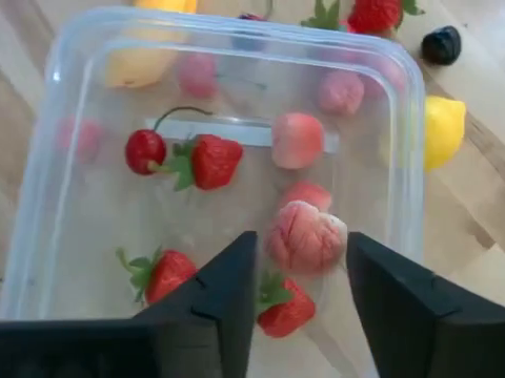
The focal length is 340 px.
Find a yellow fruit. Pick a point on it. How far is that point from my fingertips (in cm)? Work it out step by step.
Where the fingertips would meet: pixel (312, 247), depth ≈ 10.9 cm
Yellow fruit: pixel (444, 110), depth ≈ 19.5 cm
Ahead = object depth - fingertip depth = 19.5 - 10.9 = 8.6 cm
Right of the fingertips ≈ 8.4 cm
Down from the fingertips ≈ -6.3 cm
Straight-line distance = sqrt(ahead^2 + right^2 + down^2) = sqrt(8.6^2 + 8.4^2 + (-6.3)^2) = 13.6 cm
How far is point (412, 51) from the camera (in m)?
0.233
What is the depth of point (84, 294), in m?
0.202
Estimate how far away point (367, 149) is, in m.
0.223
